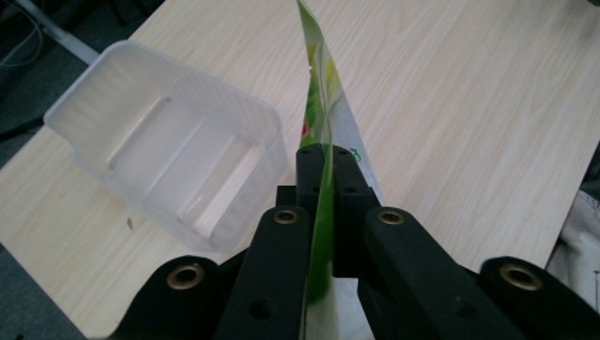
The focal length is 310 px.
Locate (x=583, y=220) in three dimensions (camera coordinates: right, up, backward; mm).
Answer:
(268, -47, -288)

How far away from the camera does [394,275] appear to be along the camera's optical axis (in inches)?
2.37

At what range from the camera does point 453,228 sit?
0.989ft

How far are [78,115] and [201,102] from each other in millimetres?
135

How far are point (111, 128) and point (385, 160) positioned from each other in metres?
0.335

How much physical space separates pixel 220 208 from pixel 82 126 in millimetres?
187

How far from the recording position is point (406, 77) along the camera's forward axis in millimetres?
372

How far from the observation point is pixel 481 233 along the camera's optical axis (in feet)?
0.973

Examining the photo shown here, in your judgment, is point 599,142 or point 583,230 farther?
point 599,142

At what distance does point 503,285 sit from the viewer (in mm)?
57

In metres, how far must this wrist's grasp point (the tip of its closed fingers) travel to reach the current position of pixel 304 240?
0.046

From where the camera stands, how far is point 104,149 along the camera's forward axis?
0.384 meters

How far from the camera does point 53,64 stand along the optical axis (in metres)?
1.354

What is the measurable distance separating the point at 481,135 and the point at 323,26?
0.809 feet

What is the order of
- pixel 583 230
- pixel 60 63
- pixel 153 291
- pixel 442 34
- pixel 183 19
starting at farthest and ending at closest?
pixel 60 63, pixel 183 19, pixel 442 34, pixel 583 230, pixel 153 291

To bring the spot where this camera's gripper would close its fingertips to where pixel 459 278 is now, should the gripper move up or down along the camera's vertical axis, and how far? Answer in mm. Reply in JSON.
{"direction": "down", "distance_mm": 18}

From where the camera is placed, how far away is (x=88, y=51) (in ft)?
4.319

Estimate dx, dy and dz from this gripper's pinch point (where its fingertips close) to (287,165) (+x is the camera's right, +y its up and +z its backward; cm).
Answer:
(-2.3, 0.8, -22.9)

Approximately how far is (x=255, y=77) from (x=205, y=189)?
160 millimetres

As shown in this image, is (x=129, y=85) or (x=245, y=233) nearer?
(x=245, y=233)

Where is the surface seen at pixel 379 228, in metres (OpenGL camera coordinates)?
(0.019, -0.014, -0.072)

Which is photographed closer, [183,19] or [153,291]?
[153,291]

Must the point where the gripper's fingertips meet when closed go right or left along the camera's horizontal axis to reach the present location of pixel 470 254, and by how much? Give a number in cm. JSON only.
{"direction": "right", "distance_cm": 15.2}

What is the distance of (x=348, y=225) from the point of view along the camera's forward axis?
85 millimetres

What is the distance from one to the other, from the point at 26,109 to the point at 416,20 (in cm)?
157.6

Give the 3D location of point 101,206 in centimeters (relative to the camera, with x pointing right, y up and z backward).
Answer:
(-24.1, -4.3, -36.9)

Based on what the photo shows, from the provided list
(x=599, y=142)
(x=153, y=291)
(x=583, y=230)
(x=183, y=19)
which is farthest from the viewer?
(x=183, y=19)
